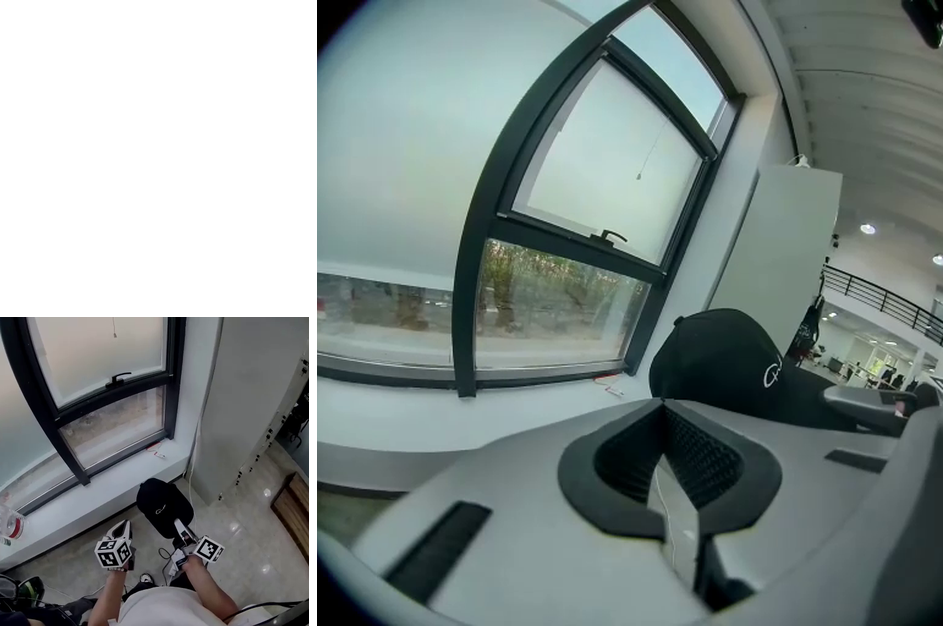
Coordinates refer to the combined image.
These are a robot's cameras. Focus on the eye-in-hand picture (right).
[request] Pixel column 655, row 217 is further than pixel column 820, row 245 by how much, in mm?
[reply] About 397 millimeters.
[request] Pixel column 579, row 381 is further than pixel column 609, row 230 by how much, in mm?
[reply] About 202 millimeters.
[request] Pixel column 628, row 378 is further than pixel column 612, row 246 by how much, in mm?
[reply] About 337 millimeters.
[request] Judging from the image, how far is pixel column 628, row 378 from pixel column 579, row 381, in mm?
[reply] About 314 millimeters.
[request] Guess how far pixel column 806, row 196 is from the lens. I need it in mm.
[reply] About 511 millimeters.
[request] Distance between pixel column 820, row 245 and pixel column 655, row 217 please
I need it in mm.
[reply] About 784 millimeters.
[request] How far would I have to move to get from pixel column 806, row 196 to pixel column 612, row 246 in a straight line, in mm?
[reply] About 934 millimeters.
